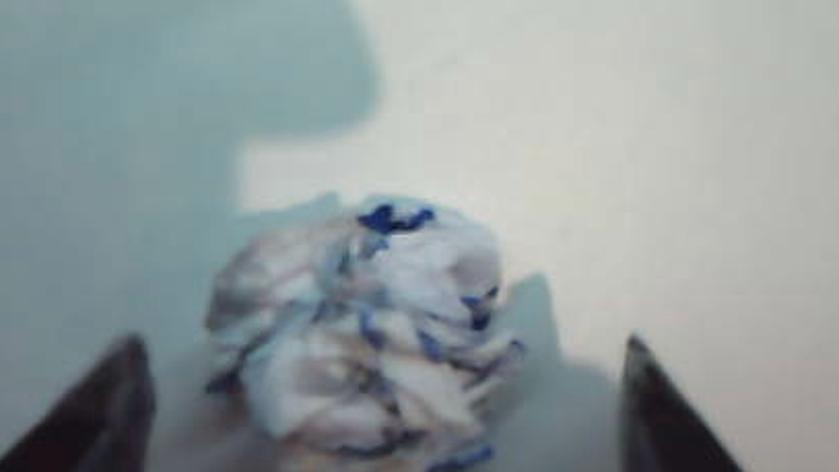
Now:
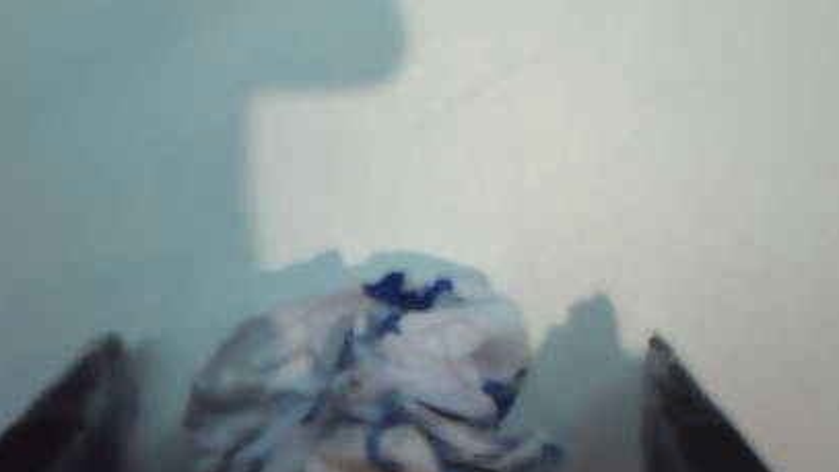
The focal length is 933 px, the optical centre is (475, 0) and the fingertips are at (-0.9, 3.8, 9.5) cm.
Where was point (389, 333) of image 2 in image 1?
[379, 250]
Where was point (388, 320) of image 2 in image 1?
[379, 243]
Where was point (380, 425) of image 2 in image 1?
[369, 314]
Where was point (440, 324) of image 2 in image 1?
[423, 241]
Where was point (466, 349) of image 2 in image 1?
[446, 263]
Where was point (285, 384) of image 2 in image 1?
[292, 294]
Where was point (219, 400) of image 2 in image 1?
[236, 300]
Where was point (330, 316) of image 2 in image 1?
[329, 235]
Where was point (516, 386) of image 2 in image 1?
[488, 305]
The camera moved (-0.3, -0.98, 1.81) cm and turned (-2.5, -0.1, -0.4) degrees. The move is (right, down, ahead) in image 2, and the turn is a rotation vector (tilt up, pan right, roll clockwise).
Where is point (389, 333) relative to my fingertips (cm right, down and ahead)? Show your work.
In image 1: (379, 250)
Lens distortion: small
Without the rotation = (379, 250) rotated by (2.5, 0.1, 0.4) degrees = (380, 206)
Parallax in y = 206 - 333 = -127 px
Pixels from centre = 206 - 0 = 206 px
Depth = (focal length × move down - pixels from centre × move ahead) / parallax = (933 × (-0.98) - 206 × 1.81) / (-127) = (-914.34 - 372.86) / (-127) = -1287.2 / (-127) = 10.1 cm
Right of the camera = (x - centre x) × depth / focal length = (389 - 475) × 10.1 / 933 = -0.9 cm
Down from the camera = (y - centre y) × depth / focal length = (333 - 0) × 10.1 / 933 = 3.6 cm
From the fingertips = (right, down, depth) - fingertips = (-0.9, 3.6, 10.1) - (-0.9, 3.8, 9.5) = (0.0, -0.2, 0.6) cm
Between the fingers? maybe
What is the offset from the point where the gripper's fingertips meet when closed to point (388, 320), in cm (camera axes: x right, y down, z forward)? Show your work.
In image 1: (379, 243)
Lens distortion: small
Without the rotation = (379, 243) rotated by (2.5, 0.1, 0.4) degrees = (380, 199)
Parallax in y = 199 - 320 = -121 px
Pixels from centre = 199 - 0 = 199 px
Depth = (focal length × move down - pixels from centre × move ahead) / parallax = (933 × (-0.98) - 199 × 1.81) / (-121) = (-914.34 - 360.19) / (-121) = -1274.53 / (-121) = 10.5 cm
Right of the camera = (x - centre x) × depth / focal length = (388 - 475) × 10.5 / 933 = -1.0 cm
Down from the camera = (y - centre y) × depth / focal length = (320 - 0) × 10.5 / 933 = 3.6 cm
From the fingertips = (right, down, depth) - fingertips = (-1.0, 3.6, 10.5) - (-0.9, 3.8, 9.5) = (-0.1, -0.2, 1.0) cm
Between the fingers? maybe
